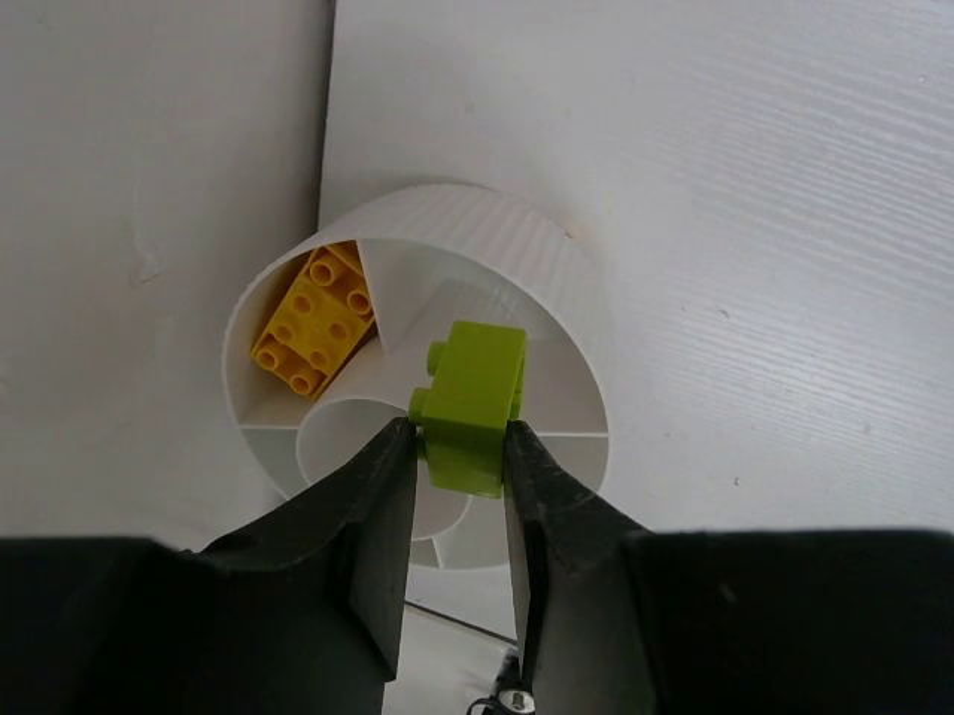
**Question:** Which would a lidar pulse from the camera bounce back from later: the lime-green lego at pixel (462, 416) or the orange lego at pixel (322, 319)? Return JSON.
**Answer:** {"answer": "the orange lego"}

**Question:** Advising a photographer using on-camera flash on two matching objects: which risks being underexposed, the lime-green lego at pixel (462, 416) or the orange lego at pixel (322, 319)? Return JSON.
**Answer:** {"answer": "the orange lego"}

